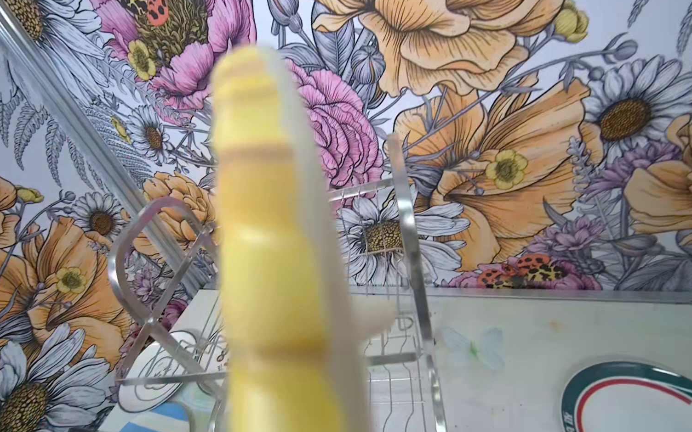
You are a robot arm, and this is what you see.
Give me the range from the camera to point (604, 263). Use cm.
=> Roughly 58.2 centimeters.
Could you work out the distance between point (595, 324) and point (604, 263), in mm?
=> The distance is about 110 millimeters.
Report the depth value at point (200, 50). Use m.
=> About 0.552 meters.
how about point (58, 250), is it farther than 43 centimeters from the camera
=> Yes.
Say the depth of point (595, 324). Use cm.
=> Depth: 54.0 centimeters.
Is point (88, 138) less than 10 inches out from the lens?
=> No.
